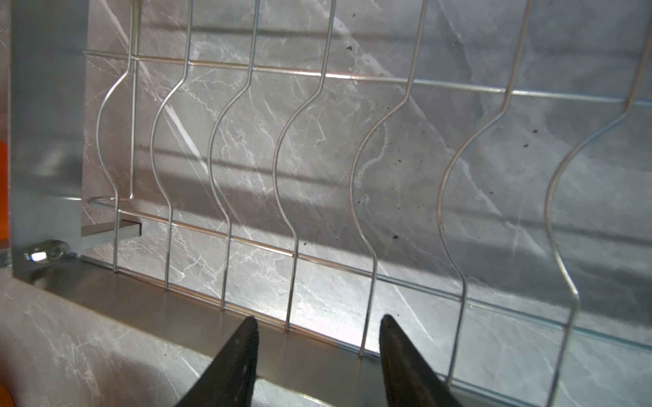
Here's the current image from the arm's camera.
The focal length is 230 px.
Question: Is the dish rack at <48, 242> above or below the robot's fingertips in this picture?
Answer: above

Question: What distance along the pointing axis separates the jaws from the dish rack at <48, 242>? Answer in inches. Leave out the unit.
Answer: 1.8

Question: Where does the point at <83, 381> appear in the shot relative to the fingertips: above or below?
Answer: below

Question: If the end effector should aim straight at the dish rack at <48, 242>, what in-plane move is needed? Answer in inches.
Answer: 6.3 left, 0.3 up

